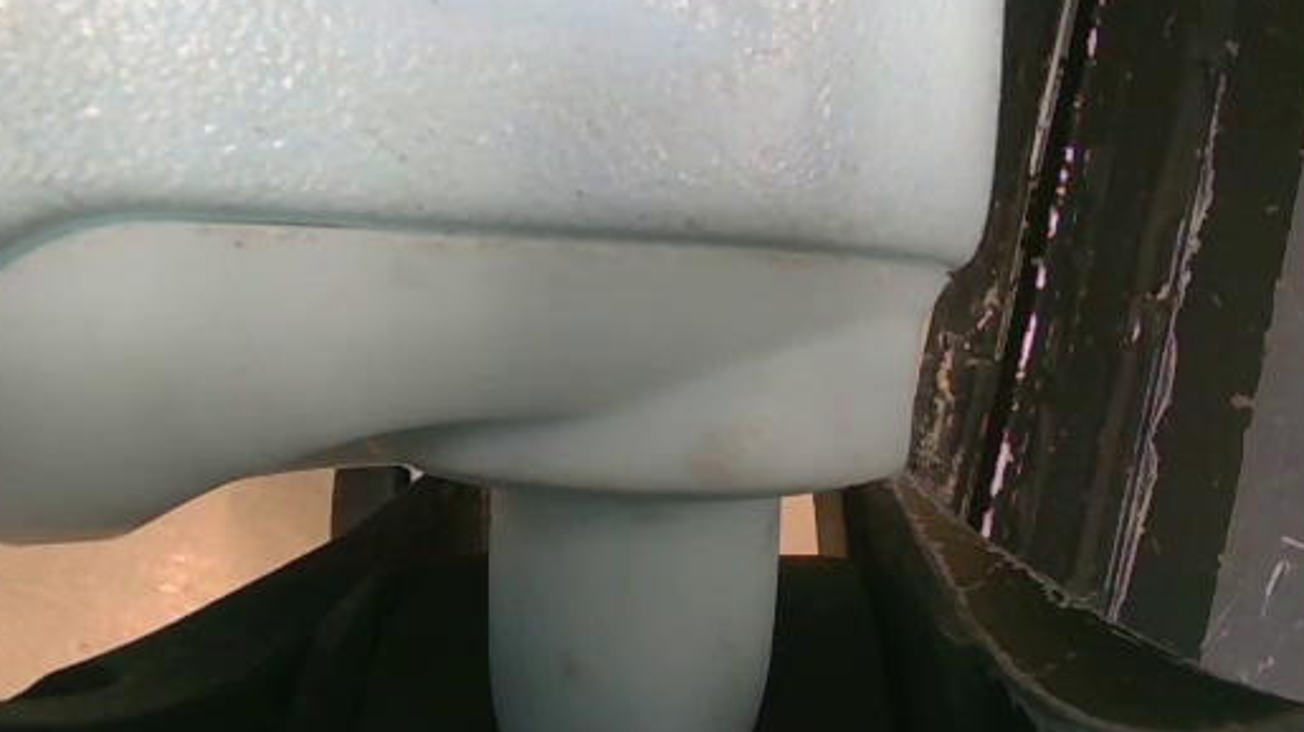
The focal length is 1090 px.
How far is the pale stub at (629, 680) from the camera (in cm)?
9.3
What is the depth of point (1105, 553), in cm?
40.0
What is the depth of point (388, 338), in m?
0.071
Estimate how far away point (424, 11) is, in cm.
6.9
